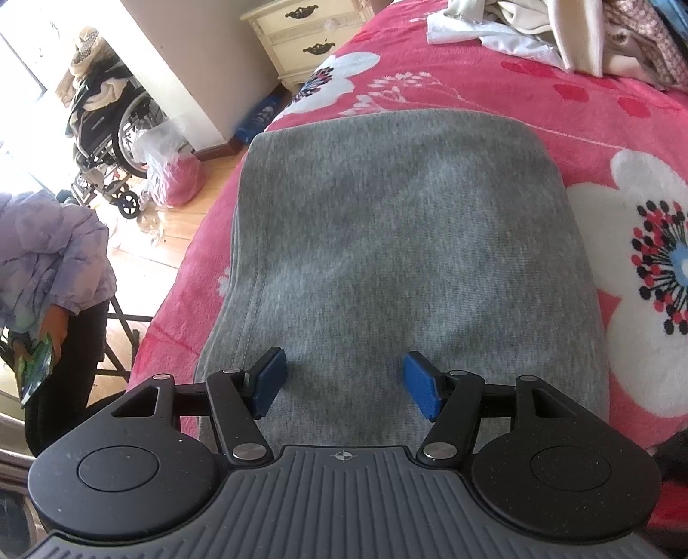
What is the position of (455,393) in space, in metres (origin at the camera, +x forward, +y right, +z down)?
(0.086, 0.032, 0.033)

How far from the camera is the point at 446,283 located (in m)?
0.159

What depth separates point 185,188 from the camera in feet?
4.071

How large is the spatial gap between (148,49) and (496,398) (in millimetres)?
1449

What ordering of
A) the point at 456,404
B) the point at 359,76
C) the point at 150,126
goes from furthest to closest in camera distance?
the point at 150,126
the point at 359,76
the point at 456,404

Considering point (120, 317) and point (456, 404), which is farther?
point (120, 317)

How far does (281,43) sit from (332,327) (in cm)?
138.1

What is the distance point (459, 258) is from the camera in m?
0.160

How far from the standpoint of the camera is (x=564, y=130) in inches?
9.12

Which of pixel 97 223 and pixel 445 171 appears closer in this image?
pixel 445 171

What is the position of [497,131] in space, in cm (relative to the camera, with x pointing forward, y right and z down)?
(17.5, 9.7, -9.6)

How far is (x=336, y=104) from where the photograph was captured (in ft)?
1.139

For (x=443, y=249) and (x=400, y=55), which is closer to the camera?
(x=443, y=249)

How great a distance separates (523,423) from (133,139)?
5.690ft

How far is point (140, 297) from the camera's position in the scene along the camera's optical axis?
1.111m

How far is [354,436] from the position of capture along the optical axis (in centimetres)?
12.8

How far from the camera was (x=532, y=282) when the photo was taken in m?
0.147

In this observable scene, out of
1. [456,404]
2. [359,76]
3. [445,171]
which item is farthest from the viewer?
[359,76]

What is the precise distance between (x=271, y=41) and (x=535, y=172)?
1366mm

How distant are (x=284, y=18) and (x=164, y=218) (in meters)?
1.032

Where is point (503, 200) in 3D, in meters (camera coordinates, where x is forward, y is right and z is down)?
(0.162, 0.089, -0.046)

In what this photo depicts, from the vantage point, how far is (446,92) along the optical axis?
302mm

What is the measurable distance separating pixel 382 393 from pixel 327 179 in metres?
0.126
